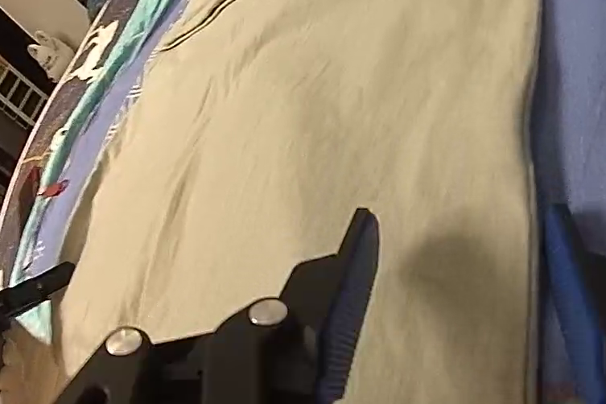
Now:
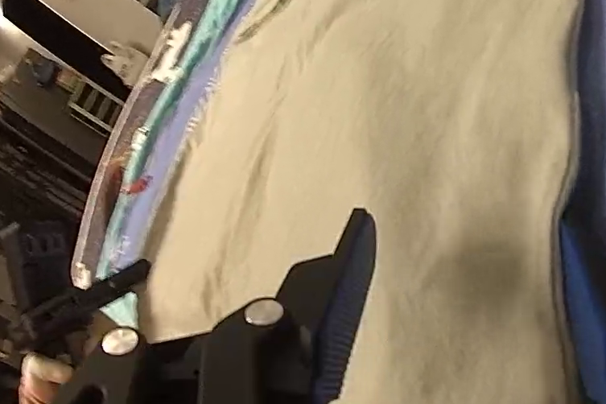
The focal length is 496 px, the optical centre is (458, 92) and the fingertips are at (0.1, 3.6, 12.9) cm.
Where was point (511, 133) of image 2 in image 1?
[458, 202]
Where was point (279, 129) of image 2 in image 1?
[203, 156]
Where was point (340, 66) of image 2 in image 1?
[269, 97]
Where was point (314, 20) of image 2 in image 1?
[245, 39]
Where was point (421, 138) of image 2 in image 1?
[357, 195]
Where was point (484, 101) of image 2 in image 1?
[426, 160]
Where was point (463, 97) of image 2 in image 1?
[404, 151]
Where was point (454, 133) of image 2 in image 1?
[393, 193]
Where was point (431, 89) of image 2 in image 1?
[368, 139]
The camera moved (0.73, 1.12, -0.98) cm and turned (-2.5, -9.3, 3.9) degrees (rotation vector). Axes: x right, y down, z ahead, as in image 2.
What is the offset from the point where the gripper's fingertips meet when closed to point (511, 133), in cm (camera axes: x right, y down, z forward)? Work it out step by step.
Same point in image 1: (458, 202)
Lens distortion: small
With the camera's turn undone = (458, 202) rotated by (2.5, 9.3, -3.9) degrees = (546, 178)
Parallax in y = 178 - 133 = 45 px
Pixels from centre = 178 - 92 = 86 px
Depth = (focal length * move down - pixels from centre * move ahead) / parallax = (496 * 1.12 - 86 * (-0.98)) / 45 = (555.52 - (-84.28)) / 45 = 639.8 / 45 = 14.2 cm
Right of the camera = (x - centre x) * depth / focal length = (511 - 458) * 14.2 / 496 = 1.5 cm
Down from the camera = (y - centre y) * depth / focal length = (133 - 92) * 14.2 / 496 = 1.2 cm
From the fingertips = (right, down, depth) - fingertips = (1.5, 1.2, 14.2) - (0.1, 3.6, 12.9) = (1.4, -2.4, 1.3) cm
Would closing now pinch that exact spot? no
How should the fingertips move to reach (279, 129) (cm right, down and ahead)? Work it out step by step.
Same point in image 1: (203, 156)
Lens distortion: too large to triangulate
Depth by eye ≈ 27.0 cm
Right of the camera ≈ -10.2 cm
Down from the camera ≈ 2.1 cm
From the fingertips = (right, down, depth) - fingertips = (-10.2, 2.1, 27.0) - (0.1, 3.6, 12.9) = (-10.3, -1.5, 14.1) cm
Would closing now pinch that exact spot? no
